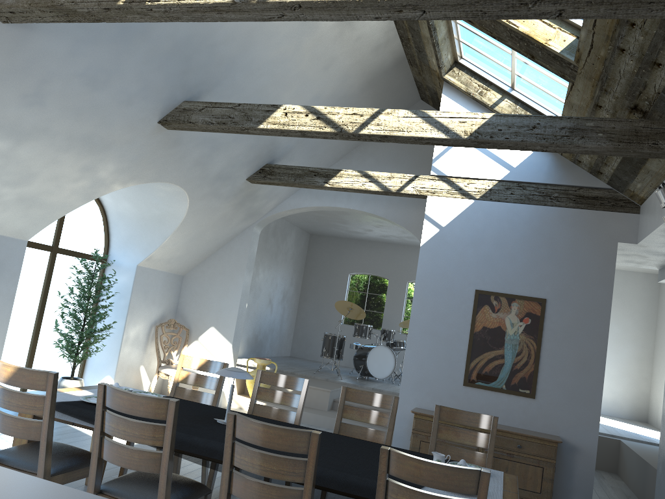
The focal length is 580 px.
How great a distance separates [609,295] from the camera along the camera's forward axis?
5.93 metres

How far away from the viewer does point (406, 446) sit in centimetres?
627

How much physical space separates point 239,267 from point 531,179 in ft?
14.3

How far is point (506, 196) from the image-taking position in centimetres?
641

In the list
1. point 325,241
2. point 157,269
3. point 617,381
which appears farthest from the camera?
point 325,241

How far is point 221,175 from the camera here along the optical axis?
6996mm

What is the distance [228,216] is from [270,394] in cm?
376

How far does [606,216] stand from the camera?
6064 mm

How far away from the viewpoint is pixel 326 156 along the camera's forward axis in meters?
8.10

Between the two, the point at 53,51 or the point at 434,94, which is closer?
the point at 53,51

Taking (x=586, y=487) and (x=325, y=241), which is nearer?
(x=586, y=487)

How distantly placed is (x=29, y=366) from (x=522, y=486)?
5.66m

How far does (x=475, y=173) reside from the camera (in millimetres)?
6535

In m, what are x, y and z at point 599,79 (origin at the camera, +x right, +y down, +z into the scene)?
(2.01, -1.28, 4.34)

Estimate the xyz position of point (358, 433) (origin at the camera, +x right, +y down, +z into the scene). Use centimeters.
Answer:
(20, 143, 448)

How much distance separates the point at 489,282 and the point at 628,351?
6932 millimetres

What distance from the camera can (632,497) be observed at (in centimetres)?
687

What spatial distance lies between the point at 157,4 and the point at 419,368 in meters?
4.56

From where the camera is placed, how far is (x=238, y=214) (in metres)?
8.10

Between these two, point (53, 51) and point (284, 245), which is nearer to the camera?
point (53, 51)

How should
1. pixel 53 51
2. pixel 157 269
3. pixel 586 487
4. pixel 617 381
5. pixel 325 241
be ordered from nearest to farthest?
pixel 53 51 < pixel 586 487 < pixel 157 269 < pixel 617 381 < pixel 325 241

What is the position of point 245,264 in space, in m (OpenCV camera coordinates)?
(-1.29, 0.22, 8.59)

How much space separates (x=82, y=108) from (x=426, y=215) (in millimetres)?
3733
